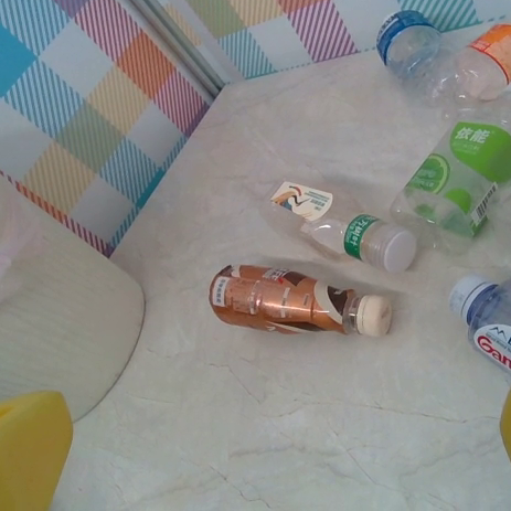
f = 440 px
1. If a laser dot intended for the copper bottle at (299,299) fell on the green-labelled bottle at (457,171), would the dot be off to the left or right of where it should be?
Right
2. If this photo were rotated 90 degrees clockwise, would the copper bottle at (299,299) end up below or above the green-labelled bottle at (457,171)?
Above
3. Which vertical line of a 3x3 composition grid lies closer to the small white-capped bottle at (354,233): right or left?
Right
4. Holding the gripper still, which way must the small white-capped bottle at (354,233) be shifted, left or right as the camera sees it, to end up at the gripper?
Left
